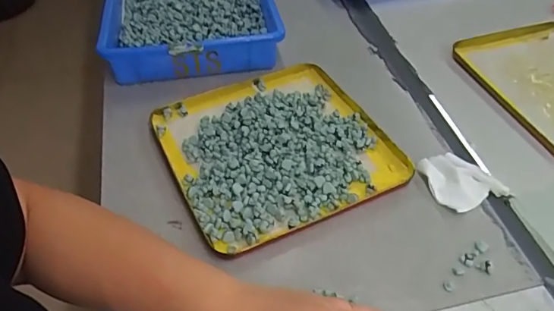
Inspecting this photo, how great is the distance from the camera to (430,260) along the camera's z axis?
1.517 feet

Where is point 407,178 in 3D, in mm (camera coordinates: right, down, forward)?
(144, 26, 529)

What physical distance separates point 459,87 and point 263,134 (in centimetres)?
32.7

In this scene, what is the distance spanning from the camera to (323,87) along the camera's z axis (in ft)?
2.15

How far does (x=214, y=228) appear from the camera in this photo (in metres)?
0.48

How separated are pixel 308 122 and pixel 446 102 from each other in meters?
0.26

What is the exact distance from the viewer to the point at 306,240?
1.575 feet

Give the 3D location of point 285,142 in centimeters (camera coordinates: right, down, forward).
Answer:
(1.0, -1.6, 56.4)

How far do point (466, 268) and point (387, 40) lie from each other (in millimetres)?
415

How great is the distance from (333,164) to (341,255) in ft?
0.37

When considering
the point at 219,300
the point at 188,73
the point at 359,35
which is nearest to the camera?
the point at 219,300

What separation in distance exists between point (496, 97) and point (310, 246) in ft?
1.18

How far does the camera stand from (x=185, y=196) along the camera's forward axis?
1.688ft

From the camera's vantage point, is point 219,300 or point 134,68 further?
point 134,68

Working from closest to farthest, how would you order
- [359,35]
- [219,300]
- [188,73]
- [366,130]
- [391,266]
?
[219,300] → [391,266] → [366,130] → [188,73] → [359,35]

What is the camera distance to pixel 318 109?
0.62 m

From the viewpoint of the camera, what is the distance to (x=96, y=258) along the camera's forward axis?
402mm

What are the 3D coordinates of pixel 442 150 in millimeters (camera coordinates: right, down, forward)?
(201, -6, 582)

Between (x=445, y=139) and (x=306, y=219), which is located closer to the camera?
(x=306, y=219)

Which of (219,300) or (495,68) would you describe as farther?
(495,68)

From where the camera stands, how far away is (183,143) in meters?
0.57

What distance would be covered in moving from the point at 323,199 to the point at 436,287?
5.46 inches

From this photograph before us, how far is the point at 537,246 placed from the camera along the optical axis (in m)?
0.47
